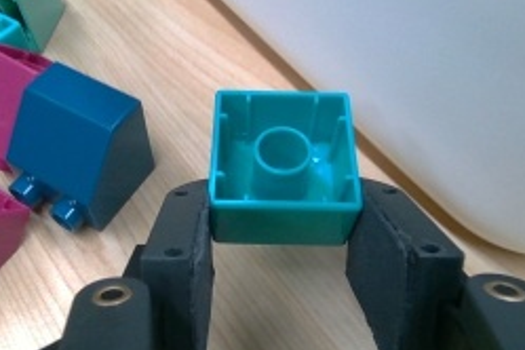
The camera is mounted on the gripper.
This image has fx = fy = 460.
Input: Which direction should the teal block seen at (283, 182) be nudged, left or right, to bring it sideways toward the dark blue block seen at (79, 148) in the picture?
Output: left
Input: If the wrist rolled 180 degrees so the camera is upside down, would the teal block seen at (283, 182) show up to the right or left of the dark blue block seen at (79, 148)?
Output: left
